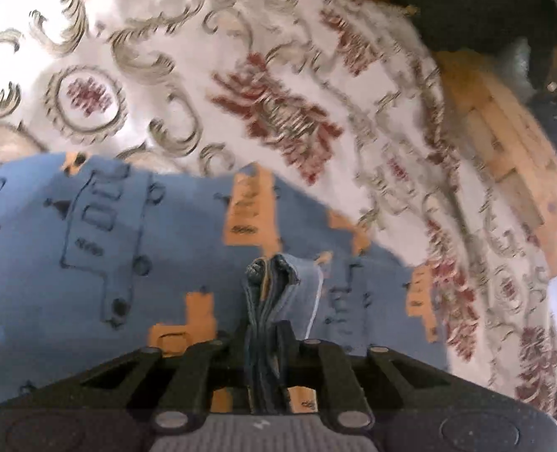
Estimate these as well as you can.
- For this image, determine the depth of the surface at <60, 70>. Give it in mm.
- 162 millimeters
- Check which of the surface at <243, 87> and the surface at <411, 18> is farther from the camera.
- The surface at <411, 18>
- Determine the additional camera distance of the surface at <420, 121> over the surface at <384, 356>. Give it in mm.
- 426 millimeters
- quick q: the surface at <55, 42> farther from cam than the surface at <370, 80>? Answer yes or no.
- No
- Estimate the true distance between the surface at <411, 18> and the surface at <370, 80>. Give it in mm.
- 258 millimeters
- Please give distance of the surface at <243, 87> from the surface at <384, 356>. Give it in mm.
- 297 millimeters
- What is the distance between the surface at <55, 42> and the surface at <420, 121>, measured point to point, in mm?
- 556 millimeters
